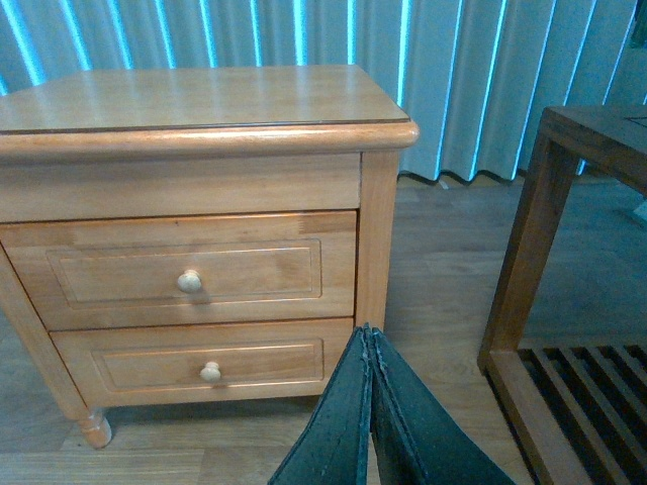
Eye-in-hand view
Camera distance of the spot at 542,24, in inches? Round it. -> 47
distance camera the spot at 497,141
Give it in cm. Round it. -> 142
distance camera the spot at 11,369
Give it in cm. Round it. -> 76
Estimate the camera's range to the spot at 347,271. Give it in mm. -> 463
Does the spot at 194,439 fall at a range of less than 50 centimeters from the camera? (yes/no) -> no
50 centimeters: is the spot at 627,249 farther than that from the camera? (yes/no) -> yes
